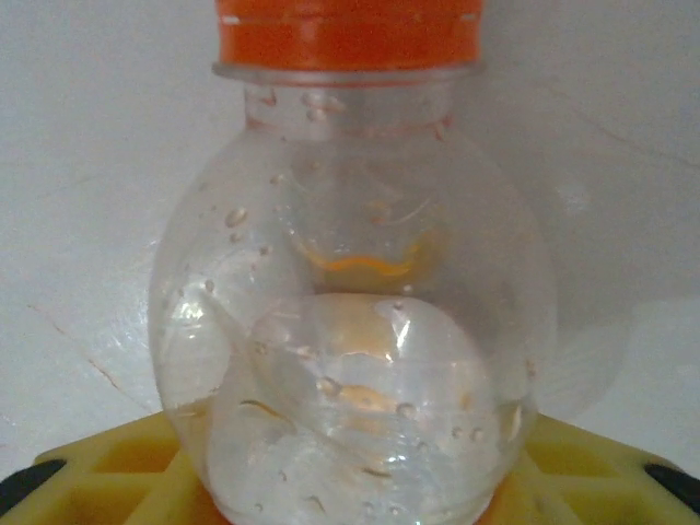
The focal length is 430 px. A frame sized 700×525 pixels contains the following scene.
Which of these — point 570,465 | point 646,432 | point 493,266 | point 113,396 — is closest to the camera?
point 570,465

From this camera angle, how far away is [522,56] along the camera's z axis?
7.2 cm

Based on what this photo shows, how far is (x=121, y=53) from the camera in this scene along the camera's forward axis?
0.080 meters

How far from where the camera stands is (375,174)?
8.8 cm

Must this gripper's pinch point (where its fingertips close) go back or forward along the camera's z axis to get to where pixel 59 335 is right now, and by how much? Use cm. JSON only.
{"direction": "forward", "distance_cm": 3.1}

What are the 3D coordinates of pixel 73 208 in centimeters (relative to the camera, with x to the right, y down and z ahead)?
(-6.4, -1.3, 10.0)

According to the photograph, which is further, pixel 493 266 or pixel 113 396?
pixel 113 396

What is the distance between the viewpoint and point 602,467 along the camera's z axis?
66mm

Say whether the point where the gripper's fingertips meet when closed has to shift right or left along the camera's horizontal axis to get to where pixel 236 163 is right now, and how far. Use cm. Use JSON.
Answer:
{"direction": "left", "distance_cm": 2.5}

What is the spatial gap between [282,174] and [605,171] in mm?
62

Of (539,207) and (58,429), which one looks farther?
(58,429)

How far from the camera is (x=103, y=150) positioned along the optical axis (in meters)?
0.091

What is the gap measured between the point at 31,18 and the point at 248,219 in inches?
2.11

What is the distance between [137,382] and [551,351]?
119 mm

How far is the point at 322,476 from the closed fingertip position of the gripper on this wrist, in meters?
0.038

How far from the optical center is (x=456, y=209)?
0.290ft

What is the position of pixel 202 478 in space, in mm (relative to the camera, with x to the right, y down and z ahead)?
(-21, 32, 63)

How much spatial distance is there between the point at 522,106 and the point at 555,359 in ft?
0.203

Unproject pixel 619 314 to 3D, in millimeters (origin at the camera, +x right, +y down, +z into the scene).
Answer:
(61, 12, 95)

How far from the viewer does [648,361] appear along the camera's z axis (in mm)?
101

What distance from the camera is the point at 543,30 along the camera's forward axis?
69mm

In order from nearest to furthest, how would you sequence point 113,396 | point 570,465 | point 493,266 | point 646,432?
point 570,465, point 493,266, point 646,432, point 113,396

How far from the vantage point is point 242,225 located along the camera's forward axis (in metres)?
0.089

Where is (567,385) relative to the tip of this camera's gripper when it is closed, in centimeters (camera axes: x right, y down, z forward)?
(5.4, -0.3, 1.4)

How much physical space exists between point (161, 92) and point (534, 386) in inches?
4.25

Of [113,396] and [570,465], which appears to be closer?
[570,465]

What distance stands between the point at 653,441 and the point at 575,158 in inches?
3.38
